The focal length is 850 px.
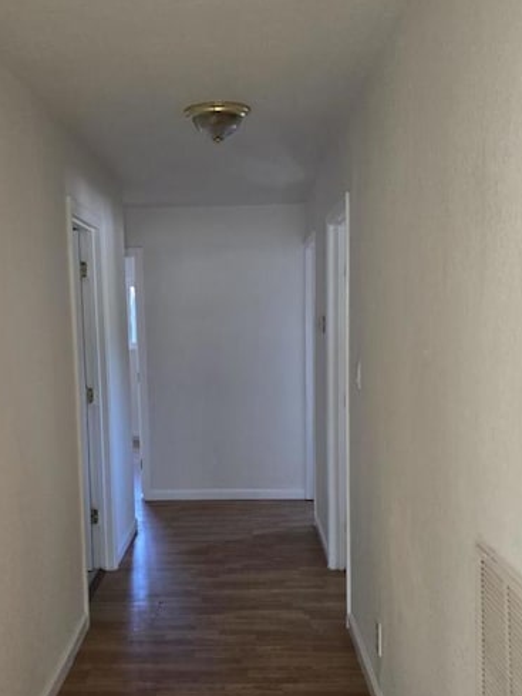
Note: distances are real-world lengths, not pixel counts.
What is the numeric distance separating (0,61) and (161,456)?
13.7 feet

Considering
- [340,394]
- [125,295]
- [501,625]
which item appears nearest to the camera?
[501,625]

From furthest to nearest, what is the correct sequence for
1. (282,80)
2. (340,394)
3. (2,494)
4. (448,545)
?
(340,394) → (282,80) → (2,494) → (448,545)

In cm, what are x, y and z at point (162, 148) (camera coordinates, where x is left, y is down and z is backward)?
(49, -98, -427)

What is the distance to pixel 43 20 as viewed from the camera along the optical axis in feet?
7.93

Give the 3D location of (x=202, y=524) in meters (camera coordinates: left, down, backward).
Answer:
(0.40, 1.22, -5.76)

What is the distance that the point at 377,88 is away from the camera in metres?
2.94

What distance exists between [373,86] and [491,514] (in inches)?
73.2

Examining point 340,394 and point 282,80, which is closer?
point 282,80

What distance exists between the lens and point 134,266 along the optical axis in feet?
21.1

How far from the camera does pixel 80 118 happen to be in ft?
11.7

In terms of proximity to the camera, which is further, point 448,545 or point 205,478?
point 205,478

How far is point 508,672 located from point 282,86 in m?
2.33

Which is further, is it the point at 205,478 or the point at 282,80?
the point at 205,478

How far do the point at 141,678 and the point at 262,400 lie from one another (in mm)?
3319

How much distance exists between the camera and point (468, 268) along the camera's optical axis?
179cm

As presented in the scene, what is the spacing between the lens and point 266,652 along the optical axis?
11.7 ft

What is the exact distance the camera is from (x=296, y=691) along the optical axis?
3.17 meters

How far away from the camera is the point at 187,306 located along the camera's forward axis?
6437 millimetres

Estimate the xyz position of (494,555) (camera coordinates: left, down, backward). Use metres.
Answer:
(-0.43, 0.39, -1.57)

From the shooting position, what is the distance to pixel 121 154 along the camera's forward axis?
4.41 m

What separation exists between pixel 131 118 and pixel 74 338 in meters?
0.96

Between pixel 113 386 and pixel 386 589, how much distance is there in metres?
2.56
